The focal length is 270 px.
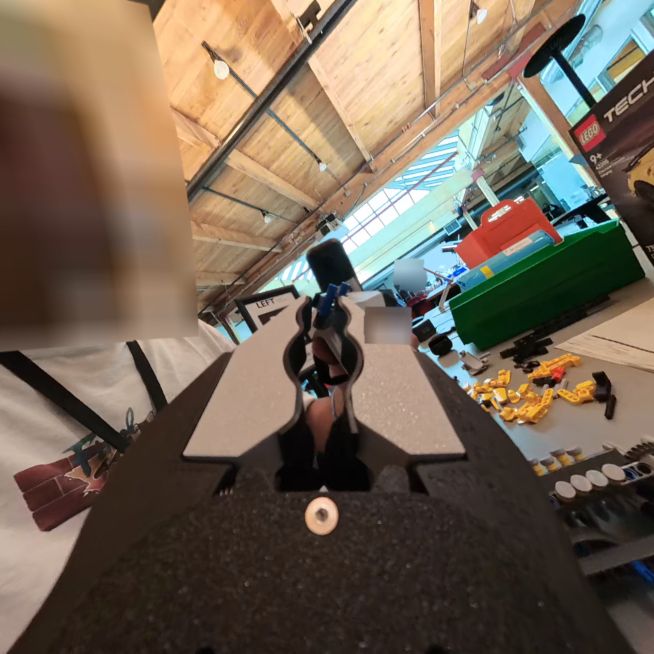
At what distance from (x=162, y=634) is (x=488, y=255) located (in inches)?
61.07

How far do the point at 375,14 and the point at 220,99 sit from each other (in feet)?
5.902

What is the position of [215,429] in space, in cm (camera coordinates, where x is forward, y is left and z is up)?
(6.9, 2.8, -2.6)

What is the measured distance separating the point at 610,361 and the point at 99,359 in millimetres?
546

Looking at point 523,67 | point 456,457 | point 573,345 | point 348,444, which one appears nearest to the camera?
point 456,457

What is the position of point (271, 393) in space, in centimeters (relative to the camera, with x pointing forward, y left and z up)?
(7.9, 1.6, -1.9)

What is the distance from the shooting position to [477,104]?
4475 millimetres

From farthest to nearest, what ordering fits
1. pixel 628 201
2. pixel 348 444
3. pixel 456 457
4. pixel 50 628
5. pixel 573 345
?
pixel 628 201 > pixel 573 345 > pixel 348 444 > pixel 456 457 > pixel 50 628

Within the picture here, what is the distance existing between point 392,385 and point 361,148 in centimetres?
496.2

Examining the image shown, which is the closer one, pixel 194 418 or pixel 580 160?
pixel 194 418

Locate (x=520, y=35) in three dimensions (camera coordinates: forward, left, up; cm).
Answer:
(394.5, -278.4, 419.0)

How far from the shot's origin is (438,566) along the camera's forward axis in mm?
44

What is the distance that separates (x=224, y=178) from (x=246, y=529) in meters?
4.338

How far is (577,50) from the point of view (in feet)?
14.662

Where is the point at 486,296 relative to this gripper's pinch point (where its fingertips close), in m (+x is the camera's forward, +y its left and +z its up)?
(0.362, -0.301, 0.041)

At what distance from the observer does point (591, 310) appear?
43.5 centimetres

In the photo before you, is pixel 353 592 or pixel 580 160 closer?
pixel 353 592

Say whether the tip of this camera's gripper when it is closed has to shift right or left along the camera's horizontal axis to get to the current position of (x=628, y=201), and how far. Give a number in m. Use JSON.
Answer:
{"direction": "right", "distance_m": 0.446}

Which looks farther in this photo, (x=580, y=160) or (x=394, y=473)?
(x=580, y=160)

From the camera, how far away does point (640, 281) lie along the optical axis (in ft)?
1.408

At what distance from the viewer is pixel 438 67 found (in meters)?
3.559

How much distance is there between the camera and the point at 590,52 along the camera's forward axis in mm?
4482

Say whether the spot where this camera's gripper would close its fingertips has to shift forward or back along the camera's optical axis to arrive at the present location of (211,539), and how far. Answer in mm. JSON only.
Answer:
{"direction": "back", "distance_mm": 106}

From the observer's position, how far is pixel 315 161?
14.287ft

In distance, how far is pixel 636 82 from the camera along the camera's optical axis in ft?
1.081

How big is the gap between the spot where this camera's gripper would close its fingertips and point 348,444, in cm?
13.9

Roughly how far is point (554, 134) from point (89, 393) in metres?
6.235
